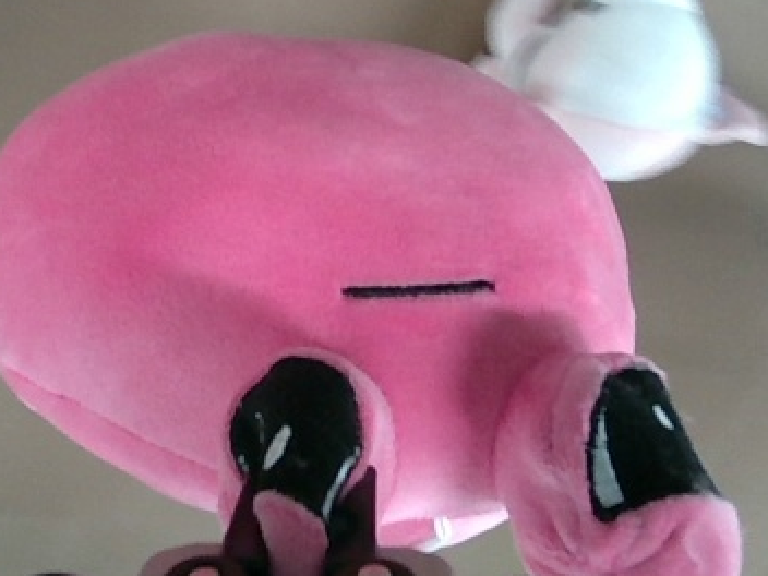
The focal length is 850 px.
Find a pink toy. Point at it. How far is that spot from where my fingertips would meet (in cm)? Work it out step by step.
Where the fingertips would meet: pixel (309, 545), depth ≈ 16.4 cm
Pink toy: pixel (291, 265), depth ≈ 16.9 cm
Ahead = object depth - fingertip depth = 16.9 - 16.4 = 0.5 cm
Right of the fingertips ≈ -0.4 cm
Down from the fingertips ≈ -5.4 cm
Total distance = √(ahead² + right² + down²) = √(0.5² + (-0.4)² + (-5.4)²) = 5.4 cm
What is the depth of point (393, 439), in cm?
15.9
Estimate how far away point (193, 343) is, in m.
0.165
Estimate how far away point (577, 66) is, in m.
0.426
